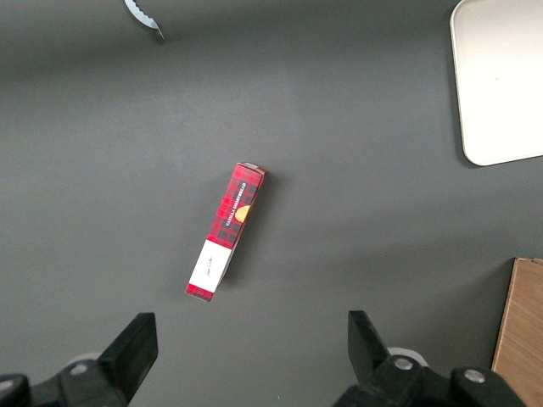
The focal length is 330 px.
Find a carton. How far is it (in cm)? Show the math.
Position in the image: (225, 231)
Endpoints: (199, 297), (252, 164)
Size in the image = sqrt((252 - 199)^2 + (297 - 164)^2) = 143 px
True size ≈ 21.8 cm
Distance from the camera = focal length * true size / size in the image = 330 * 21.8 / 143 = 50.3 cm
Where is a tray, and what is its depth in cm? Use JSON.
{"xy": [501, 80], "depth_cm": 51.6}
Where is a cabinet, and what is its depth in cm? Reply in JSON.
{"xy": [519, 331], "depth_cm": 53.4}
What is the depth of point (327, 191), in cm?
54.8
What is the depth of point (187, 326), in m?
0.59
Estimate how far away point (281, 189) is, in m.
0.55
